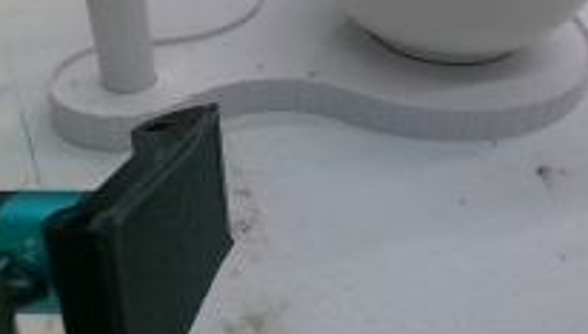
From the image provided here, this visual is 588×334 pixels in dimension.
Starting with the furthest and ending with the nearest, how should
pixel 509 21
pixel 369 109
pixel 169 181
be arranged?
pixel 369 109 > pixel 509 21 > pixel 169 181

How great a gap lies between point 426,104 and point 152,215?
0.602ft

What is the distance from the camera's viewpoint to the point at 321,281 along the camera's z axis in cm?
19.4

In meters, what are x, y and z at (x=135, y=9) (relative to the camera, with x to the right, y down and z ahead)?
(-0.056, -0.057, 0.232)

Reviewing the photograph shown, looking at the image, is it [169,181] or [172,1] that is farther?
[172,1]

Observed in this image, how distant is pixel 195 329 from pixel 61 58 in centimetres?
16.0

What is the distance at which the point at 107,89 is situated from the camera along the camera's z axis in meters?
0.25

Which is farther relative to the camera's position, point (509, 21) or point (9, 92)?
point (9, 92)

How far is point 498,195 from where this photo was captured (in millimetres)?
223

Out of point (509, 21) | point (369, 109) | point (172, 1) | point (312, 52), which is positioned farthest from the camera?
point (172, 1)

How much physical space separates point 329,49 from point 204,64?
0.06 m

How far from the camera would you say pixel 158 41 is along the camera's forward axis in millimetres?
281

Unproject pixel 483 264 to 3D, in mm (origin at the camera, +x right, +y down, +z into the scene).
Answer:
(62, 32, 198)

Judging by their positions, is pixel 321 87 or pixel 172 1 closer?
pixel 321 87

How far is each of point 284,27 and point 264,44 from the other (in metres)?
0.02

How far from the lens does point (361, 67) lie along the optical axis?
26.6 centimetres

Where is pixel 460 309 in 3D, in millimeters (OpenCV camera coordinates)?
(51, 43, 185)

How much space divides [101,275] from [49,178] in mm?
169

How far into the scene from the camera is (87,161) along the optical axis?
0.24 meters

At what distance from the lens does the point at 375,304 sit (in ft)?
0.61

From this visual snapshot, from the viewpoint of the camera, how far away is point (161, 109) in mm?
240

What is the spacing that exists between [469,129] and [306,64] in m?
0.07

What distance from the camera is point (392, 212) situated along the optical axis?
0.22 metres
